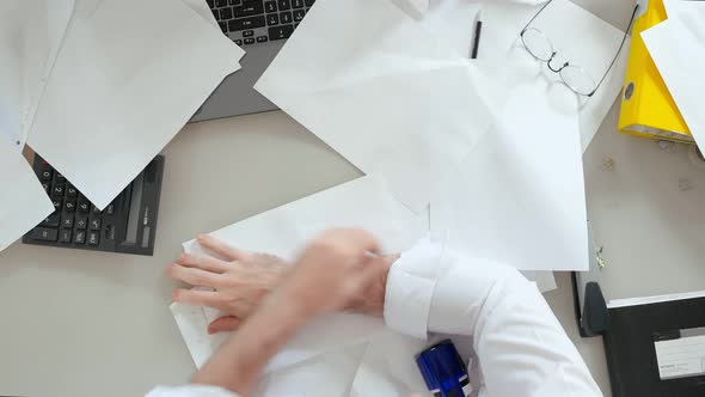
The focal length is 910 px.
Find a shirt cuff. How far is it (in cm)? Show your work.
Position in the image: (411, 289)
Edge pixels: (402, 333), (424, 239)
Span in pixels = √((424 − 402)² + (333 − 239)²) = 97 px
Actual span ≈ 11.3 cm
Depth = focal length × actual span / span in pixels = 910 × 11.3 / 97 = 106.0 cm
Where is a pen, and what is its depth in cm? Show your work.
Position in the image: (477, 35)
Edge pixels: (473, 59), (480, 8)
Span in pixels = √((480 − 473)² + (59 − 8)²) = 51 px
Actual span ≈ 6.4 cm
Depth = focal length × actual span / span in pixels = 910 × 6.4 / 51 = 114.2 cm
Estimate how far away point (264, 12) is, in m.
1.133
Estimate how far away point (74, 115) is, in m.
1.114
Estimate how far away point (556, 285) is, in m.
1.113
